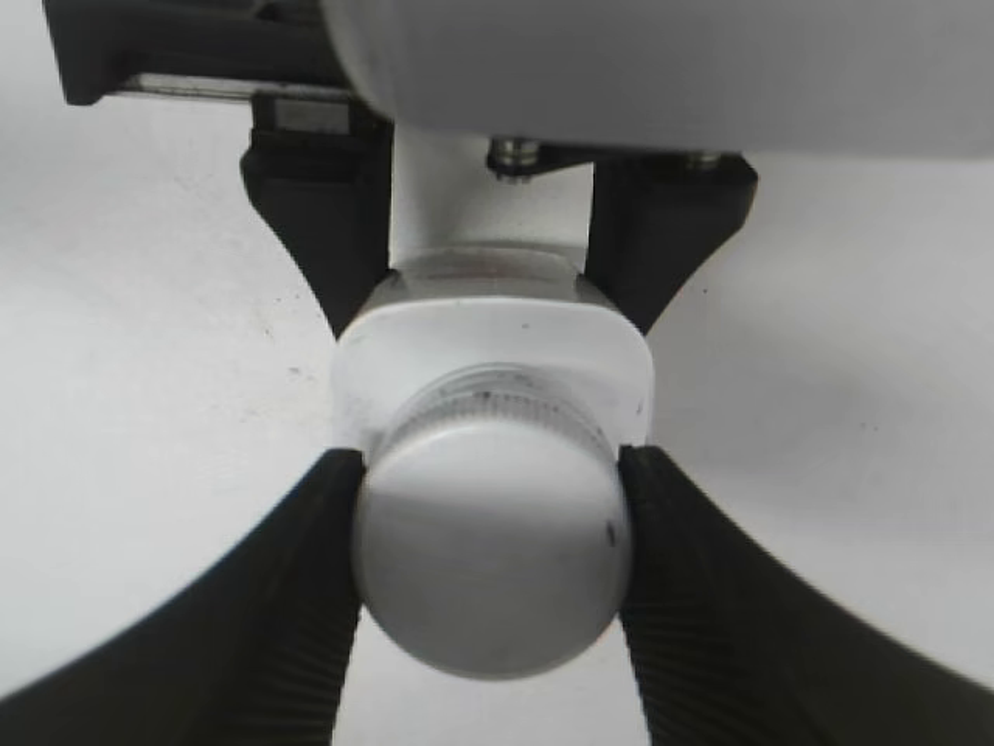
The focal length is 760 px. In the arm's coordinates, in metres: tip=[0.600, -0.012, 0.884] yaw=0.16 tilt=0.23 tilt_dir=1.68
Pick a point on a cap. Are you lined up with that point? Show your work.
Cap: at (493, 568)
Spot straight below the gripper: (493, 504)
Error right in the image ≈ 0.000 m
Error up in the image ≈ -0.001 m
Image right, in the arm's axes = (cos(yaw), sin(yaw)) = (cos(0.16), sin(0.16)) = (0.987, 0.159)
Image up, in the arm's axes = (-sin(yaw), cos(yaw)) = (-0.159, 0.987)
Move = error right · image right + error up · image up = 0.000 · (0.987, 0.159) + (-0.001) · (-0.159, 0.987) = (0.000, -0.001) m
Target = tip + move = (0.600, -0.012) + (0.000, -0.001) = (0.600, -0.013) m
Distance to move = √(0.000² + (-0.001)²) = 0.001 m
Lined up (within 0.02 m)? 0.001 < 0.02, so yes
